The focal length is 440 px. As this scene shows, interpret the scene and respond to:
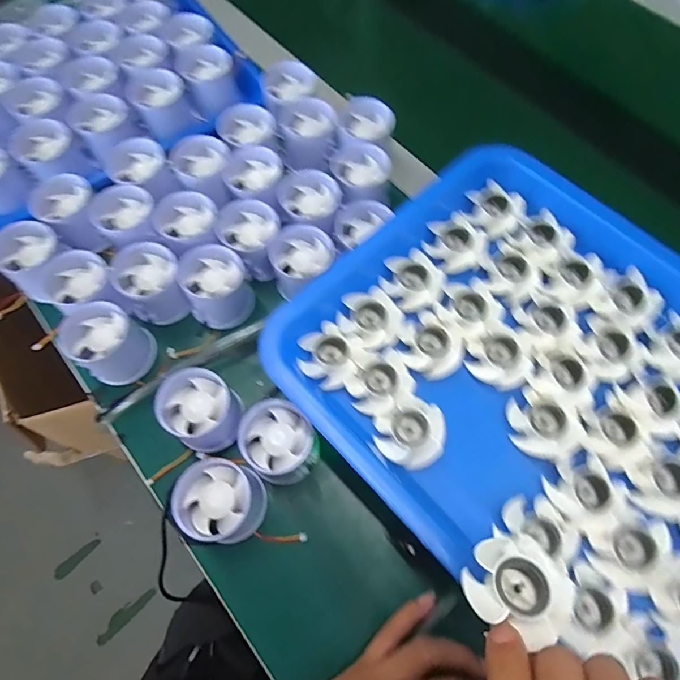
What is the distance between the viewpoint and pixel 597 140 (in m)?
1.014

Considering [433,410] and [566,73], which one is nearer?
[433,410]

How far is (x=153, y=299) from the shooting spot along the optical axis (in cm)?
36.7

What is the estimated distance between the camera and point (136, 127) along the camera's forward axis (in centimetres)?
45.9

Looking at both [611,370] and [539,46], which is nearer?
[611,370]

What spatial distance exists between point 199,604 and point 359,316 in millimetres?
352

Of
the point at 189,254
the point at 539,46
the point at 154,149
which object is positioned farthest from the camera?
the point at 539,46

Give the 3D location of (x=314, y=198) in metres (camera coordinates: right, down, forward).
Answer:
(-0.024, -0.130, 0.407)

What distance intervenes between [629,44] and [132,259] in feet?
3.444

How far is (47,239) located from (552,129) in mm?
1126

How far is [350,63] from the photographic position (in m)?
1.102

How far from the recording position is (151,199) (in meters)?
0.400

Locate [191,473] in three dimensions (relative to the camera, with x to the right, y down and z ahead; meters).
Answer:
(-0.102, 0.092, 0.305)

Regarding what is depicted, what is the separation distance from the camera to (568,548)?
0.833ft

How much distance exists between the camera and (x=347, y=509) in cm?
34.2

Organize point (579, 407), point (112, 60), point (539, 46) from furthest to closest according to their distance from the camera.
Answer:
point (539, 46) > point (112, 60) > point (579, 407)

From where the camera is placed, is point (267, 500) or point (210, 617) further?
point (210, 617)

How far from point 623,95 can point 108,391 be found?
1.133 metres

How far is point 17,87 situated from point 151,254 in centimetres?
25.0

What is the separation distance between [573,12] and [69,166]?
38.50 inches

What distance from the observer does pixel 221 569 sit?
328 mm

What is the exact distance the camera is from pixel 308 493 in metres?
0.349

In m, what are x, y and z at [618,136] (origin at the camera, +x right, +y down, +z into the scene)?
(0.617, -0.450, 0.979)
